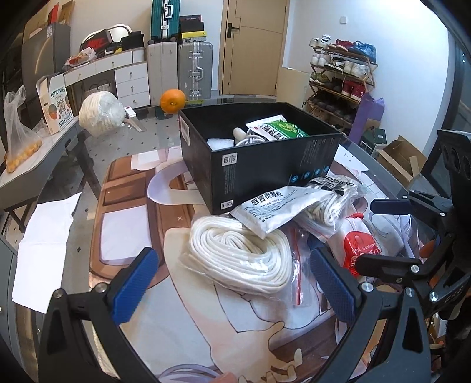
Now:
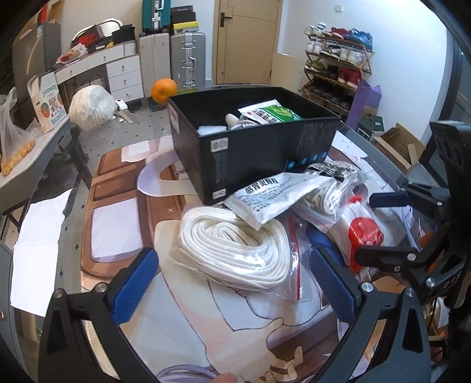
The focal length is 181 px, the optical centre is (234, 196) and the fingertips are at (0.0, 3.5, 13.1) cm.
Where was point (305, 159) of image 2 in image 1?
[308, 173]
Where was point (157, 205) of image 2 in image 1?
[166, 213]
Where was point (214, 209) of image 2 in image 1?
[221, 219]
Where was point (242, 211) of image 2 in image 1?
[248, 221]
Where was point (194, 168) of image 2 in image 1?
[204, 180]
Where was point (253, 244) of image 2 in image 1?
[258, 252]
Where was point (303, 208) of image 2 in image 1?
[304, 219]
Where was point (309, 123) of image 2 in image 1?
[312, 139]
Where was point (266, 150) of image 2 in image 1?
[271, 165]
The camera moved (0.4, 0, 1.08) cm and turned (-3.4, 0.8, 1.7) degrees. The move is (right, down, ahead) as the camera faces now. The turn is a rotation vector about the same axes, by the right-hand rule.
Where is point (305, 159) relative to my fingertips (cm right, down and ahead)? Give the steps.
Same point in image 1: (308, 173)
Lens distortion: small
Corrected for the turn = (308, 173) rotated by (3.4, -0.8, -1.7) degrees = (305, 160)
Parallax in y = 160 − 159 = 1 px, too small to triangulate
Estimated depth ≈ 20.0 cm
Right of the camera ≈ 8.4 cm
Down from the camera ≈ -4.3 cm
From the fingertips = (right, down, depth) − fingertips = (8.4, -4.3, 20.0) − (0.0, 3.5, 13.1) = (8.4, -7.8, 6.9) cm
Would the fingertips close on that exact spot? no
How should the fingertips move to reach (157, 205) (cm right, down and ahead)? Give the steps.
Same point in image 1: (166, 213)
Lens distortion: small
Corrected for the turn = (166, 213) rotated by (3.4, -0.8, -1.7) degrees = (164, 204)
Parallax in x = 164 − 157 = 7 px, too small to triangulate
Estimated depth ≈ 16.7 cm
Right of the camera ≈ -7.6 cm
Down from the camera ≈ 1.0 cm
From the fingertips = (right, down, depth) − fingertips = (-7.6, 1.0, 16.7) − (0.0, 3.5, 13.1) = (-7.6, -2.5, 3.6) cm
Would the fingertips close on that exact spot? no
